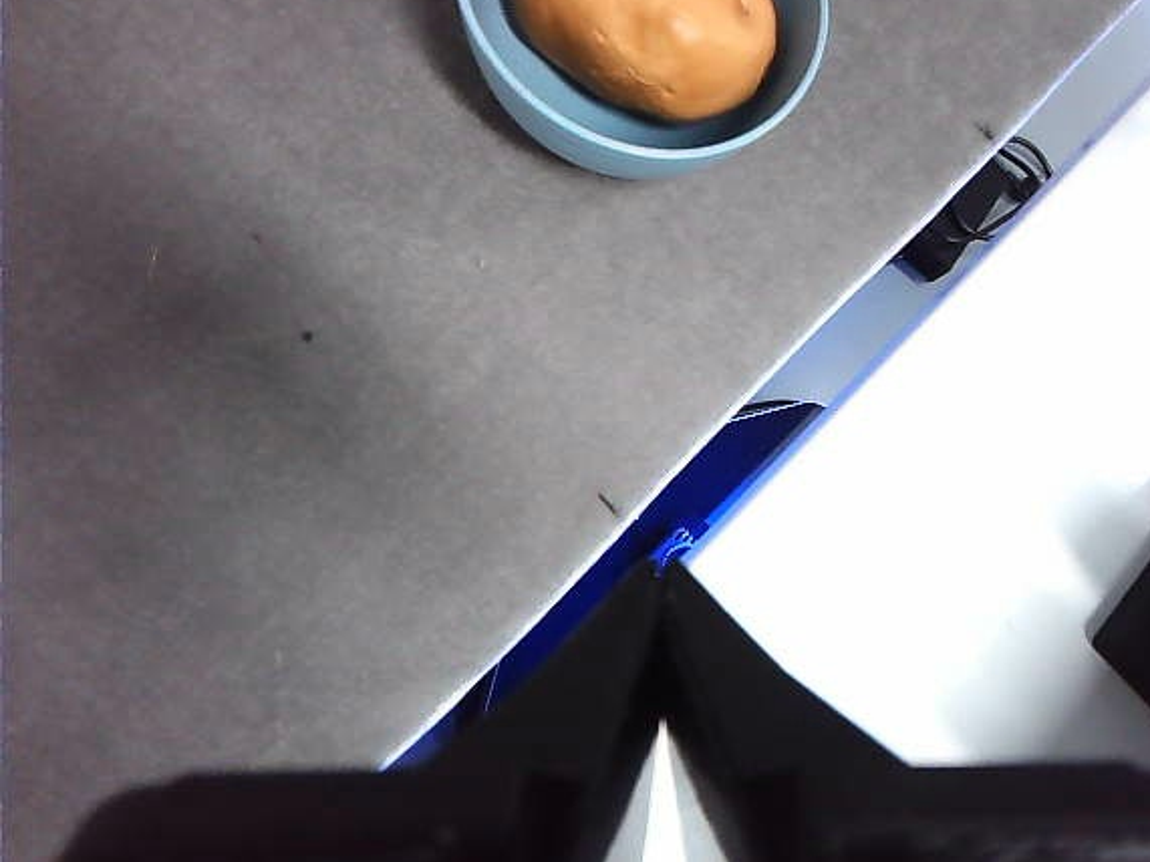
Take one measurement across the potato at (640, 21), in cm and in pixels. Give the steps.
Real size: about 8.4 cm
Opposite edges: (518, 21), (774, 21)
Apparent size = 774 - 518 = 256 px
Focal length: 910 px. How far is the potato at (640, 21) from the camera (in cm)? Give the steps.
Distance from the camera = focal length * real size / apparent size = 910 * 8.4 / 256 = 29.9 cm
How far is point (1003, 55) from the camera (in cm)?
38.4
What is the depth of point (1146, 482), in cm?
35.6
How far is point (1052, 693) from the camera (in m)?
0.328
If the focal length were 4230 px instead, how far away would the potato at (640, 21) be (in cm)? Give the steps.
Distance from the camera = focal length * real size / apparent size = 4230 * 8.4 / 256 = 138.8 cm
